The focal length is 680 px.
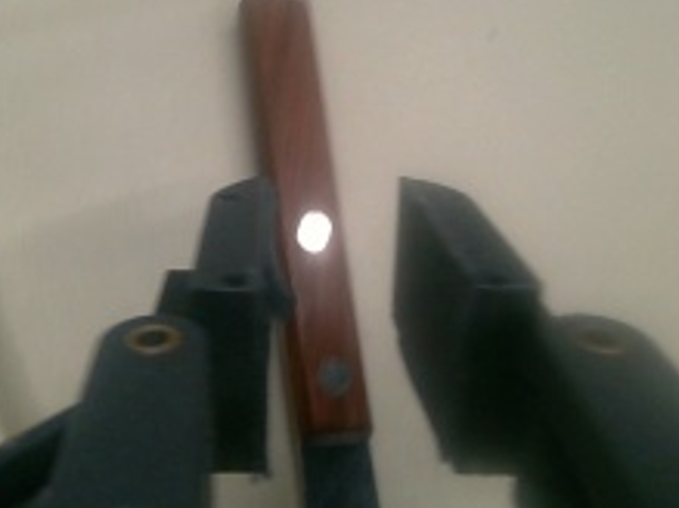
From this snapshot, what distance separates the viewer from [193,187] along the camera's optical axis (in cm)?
13.6

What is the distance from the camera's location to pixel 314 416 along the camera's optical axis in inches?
4.15

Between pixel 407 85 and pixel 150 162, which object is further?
pixel 407 85

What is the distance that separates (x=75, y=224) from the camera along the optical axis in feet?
0.408

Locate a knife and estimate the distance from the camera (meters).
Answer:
(308, 274), 0.120 meters

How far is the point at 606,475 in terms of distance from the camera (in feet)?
0.197

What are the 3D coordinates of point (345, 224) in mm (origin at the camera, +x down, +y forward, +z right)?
(-6, 142, 1)

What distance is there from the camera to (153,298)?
0.125 metres

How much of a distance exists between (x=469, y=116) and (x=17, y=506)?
0.454 ft

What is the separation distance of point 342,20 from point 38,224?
0.300ft

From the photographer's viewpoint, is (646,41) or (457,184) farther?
(646,41)

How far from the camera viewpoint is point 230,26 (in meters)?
0.155

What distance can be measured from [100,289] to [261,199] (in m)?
0.044

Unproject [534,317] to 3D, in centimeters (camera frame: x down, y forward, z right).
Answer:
(0.7, 7.8, 2.1)

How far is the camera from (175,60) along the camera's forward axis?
0.146 m

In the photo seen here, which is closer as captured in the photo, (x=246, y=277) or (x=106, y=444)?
(x=106, y=444)

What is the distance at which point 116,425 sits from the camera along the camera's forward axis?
0.191 ft
